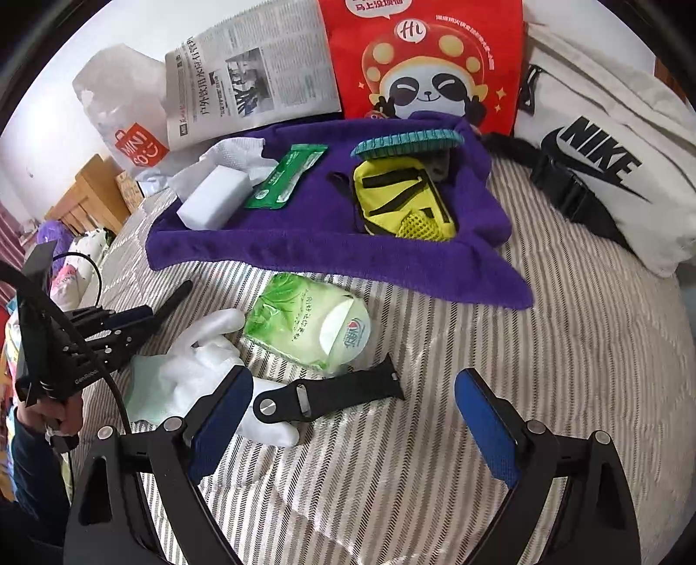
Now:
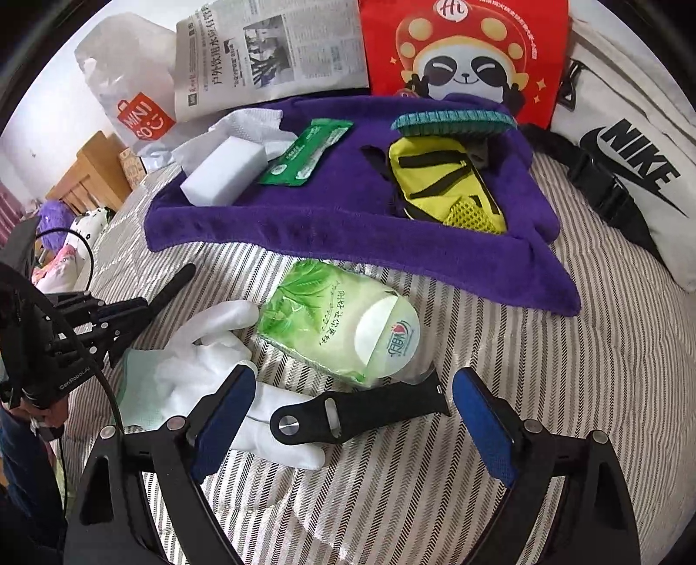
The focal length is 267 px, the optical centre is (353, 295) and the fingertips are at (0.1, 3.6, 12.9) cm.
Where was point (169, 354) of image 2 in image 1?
[171, 356]
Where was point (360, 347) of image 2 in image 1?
[324, 341]
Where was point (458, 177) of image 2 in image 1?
[414, 192]
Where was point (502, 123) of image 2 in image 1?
[449, 139]
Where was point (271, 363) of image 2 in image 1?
[256, 360]
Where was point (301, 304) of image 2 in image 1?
[278, 309]
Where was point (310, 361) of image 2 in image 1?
[285, 354]
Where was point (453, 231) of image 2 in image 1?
[405, 241]
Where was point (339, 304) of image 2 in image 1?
[307, 308]
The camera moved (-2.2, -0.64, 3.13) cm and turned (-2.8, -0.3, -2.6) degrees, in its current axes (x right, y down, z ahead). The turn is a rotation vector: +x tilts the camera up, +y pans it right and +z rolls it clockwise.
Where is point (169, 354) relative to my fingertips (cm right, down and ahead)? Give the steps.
Match in image 1: (171, 356)
Lens distortion: significant, but it mostly cancels in the depth
With the camera's turn undone = (171, 356) rotated by (2.8, 0.3, 2.6) degrees = (172, 334)
Parallax in y = 334 − 354 = -20 px
Pixels from centre = 334 − 295 = 39 px
Depth = (focal length × move down − pixels from centre × move ahead) / parallax = (267 × (-0.64) − 39 × 3.13) / (-20) = (-170.88 − 122.07) / (-20) = -292.95 / (-20) = 14.6 cm
Right of the camera ≈ -12.4 cm
Down from the camera ≈ 4.0 cm
Offset = (right, down, depth) − fingertips = (-12.4, 4.0, 14.6) − (0.1, 3.6, 12.9) = (-12.5, 0.4, 1.7) cm
Between the fingers? no
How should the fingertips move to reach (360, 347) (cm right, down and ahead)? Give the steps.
Match in image 1: (324, 341)
Lens distortion: small
With the camera's turn undone = (324, 341) rotated by (2.8, 0.3, 2.6) degrees = (324, 326)
Parallax in x = 324 − 360 = -36 px
Pixels from centre = 324 − 353 = -29 px
Depth = (focal length × move right − pixels from centre × move ahead) / parallax = (267 × (-2.2) − (-29) × 3.13) / (-36) = (-587.4 − (-90.77)) / (-36) = -496.63 / (-36) = 13.8 cm
Right of the camera = (x − centre x) × depth / focal length = (360 − 353) × 13.8 / 267 = 0.4 cm
Down from the camera = (y − centre y) × depth / focal length = (347 − 295) × 13.8 / 267 = 2.7 cm
Offset = (right, down, depth) − fingertips = (0.4, 2.7, 13.8) − (0.1, 3.6, 12.9) = (0.3, -0.9, 0.9) cm
Between the fingers? maybe
